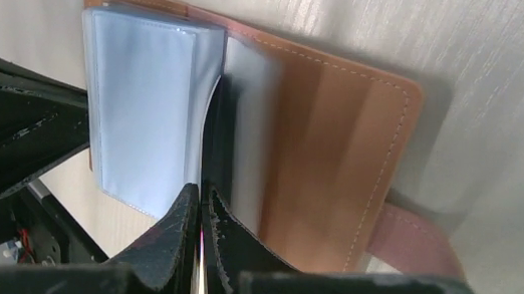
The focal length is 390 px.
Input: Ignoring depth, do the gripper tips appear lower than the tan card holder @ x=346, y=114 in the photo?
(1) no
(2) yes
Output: (2) yes
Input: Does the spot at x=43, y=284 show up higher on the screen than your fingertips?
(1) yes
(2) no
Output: (2) no
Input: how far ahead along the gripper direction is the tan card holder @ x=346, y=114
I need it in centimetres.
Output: 0.7 cm.
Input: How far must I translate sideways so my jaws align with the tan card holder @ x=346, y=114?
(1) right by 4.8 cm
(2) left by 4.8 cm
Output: (1) right by 4.8 cm
